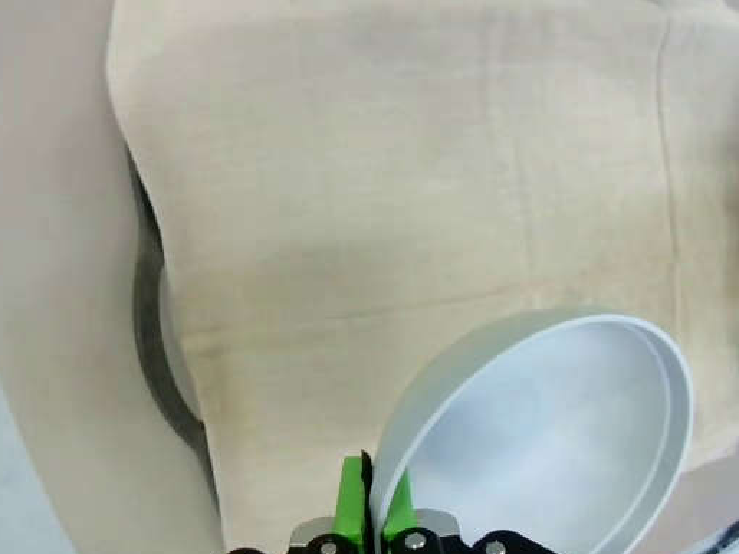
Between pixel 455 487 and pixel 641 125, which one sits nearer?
pixel 455 487

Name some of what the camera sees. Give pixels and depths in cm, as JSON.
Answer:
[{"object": "mat", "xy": [433, 186], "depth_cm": 25.7}, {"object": "bowl", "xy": [548, 438], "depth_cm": 16.5}]

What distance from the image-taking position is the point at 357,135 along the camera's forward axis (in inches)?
9.46

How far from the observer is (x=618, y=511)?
0.543ft

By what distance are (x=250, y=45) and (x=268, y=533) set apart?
263 mm

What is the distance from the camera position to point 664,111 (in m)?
0.287

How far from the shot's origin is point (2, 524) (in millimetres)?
237

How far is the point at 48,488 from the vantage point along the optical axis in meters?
0.240

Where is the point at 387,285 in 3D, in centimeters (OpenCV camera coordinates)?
(0.9, 0.4, 26.3)

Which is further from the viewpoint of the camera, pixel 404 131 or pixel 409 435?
pixel 404 131

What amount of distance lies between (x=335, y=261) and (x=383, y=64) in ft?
0.322

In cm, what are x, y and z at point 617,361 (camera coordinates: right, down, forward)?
(8.0, 2.6, 15.3)

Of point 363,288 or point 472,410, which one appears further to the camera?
point 363,288

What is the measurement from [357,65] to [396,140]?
0.040m

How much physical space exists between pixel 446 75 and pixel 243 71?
9.8 cm

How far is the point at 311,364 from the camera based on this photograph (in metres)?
0.264

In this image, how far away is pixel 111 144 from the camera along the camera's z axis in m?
0.217

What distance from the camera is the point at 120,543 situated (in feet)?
0.842
